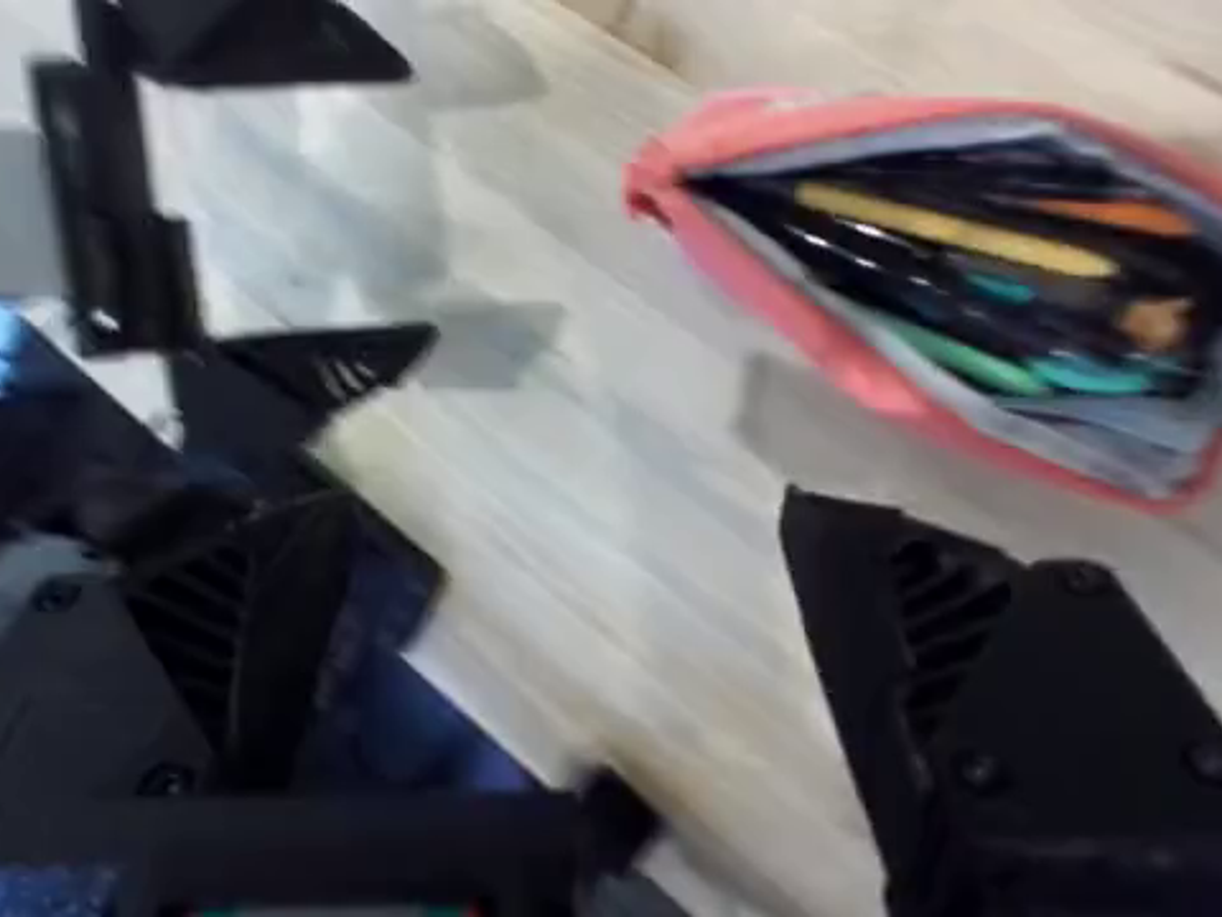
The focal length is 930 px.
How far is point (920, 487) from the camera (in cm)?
40.0
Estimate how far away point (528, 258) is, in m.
0.46
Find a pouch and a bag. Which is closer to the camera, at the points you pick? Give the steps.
Pouch: pixel (1129, 447), depth: about 30.3 cm
Bag: pixel (1022, 276), depth: about 33.6 cm
Depths: 30.3 < 33.6
Answer: pouch
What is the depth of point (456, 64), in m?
0.46
